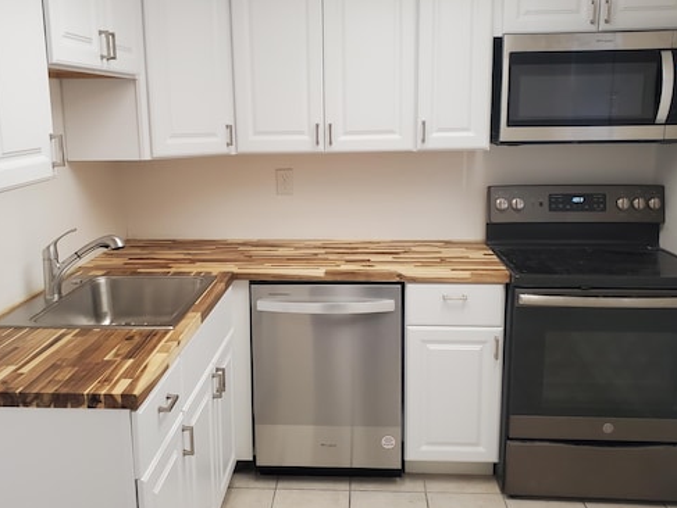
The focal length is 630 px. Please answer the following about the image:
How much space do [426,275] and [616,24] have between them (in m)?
1.22

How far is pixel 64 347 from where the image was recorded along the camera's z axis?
1638 mm

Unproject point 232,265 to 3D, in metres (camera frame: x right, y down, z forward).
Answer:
(-0.42, 0.05, 2.48)

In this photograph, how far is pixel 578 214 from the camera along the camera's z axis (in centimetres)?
277

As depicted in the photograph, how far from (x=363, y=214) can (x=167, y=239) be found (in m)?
0.94

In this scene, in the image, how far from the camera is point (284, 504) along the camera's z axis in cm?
244

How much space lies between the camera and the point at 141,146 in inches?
91.2

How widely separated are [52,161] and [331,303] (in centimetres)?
113

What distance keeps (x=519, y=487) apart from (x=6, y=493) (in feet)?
5.97

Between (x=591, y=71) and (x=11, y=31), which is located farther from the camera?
(x=591, y=71)

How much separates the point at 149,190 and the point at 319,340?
3.78ft

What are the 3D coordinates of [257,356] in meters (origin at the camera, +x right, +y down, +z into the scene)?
(-0.32, 0.40, 2.47)

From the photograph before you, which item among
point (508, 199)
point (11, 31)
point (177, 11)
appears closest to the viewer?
point (11, 31)

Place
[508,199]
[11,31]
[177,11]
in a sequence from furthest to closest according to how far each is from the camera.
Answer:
[508,199]
[177,11]
[11,31]

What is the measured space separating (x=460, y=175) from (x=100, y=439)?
198 centimetres

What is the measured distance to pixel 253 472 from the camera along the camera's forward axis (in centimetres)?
265

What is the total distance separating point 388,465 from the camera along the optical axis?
2.56m

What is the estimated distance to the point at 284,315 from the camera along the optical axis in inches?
95.3

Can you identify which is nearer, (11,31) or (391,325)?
(11,31)

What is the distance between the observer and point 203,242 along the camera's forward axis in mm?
2939

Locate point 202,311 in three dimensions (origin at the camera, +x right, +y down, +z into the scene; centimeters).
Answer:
(-42, 18, 194)

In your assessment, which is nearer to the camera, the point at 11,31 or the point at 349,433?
the point at 11,31

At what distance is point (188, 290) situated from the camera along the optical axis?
2.32 metres
